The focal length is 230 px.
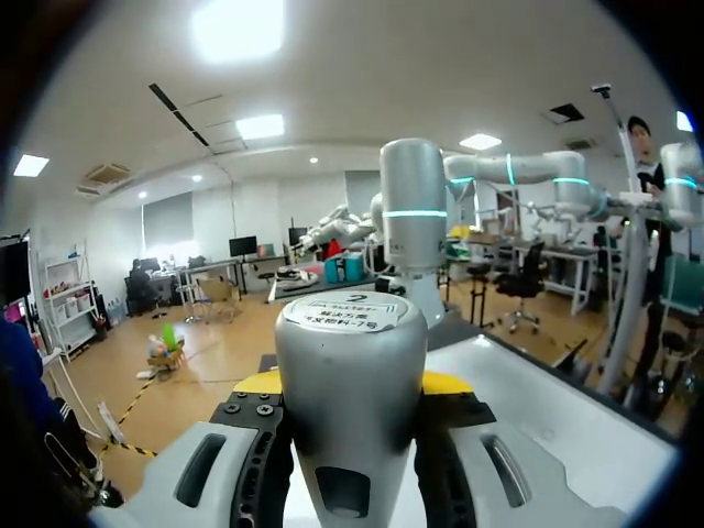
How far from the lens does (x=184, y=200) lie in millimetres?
3808

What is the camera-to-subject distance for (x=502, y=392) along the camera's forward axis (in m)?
0.366

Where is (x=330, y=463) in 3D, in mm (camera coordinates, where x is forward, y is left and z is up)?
(68, 11, -75)

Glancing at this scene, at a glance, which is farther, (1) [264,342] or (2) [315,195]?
(2) [315,195]

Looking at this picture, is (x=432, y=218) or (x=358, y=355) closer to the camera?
(x=358, y=355)

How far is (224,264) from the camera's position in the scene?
408.5 centimetres

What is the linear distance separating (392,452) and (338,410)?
0.034m

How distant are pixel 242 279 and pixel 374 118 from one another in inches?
155.20

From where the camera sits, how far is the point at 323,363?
65 millimetres

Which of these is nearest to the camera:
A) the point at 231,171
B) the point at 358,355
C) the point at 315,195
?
the point at 358,355

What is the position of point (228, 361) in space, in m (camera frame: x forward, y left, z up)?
(1.948, 1.293, -0.887)

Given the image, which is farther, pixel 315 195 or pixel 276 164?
pixel 315 195

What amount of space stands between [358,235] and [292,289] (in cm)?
57.7

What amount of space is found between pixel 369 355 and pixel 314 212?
511.6 cm

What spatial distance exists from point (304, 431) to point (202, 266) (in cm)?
499.4

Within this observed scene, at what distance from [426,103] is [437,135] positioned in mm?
1180

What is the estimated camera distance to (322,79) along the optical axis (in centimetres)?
169.3

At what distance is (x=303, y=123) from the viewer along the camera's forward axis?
266.2cm

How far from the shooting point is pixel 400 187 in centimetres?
30.1

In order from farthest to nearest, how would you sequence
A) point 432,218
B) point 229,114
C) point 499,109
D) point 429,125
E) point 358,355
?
point 429,125 → point 499,109 → point 229,114 → point 432,218 → point 358,355

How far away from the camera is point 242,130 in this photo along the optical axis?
2328 mm

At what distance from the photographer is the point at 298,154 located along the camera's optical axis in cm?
358.1

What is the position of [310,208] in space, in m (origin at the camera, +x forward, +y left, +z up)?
(4.876, 1.026, 1.395)
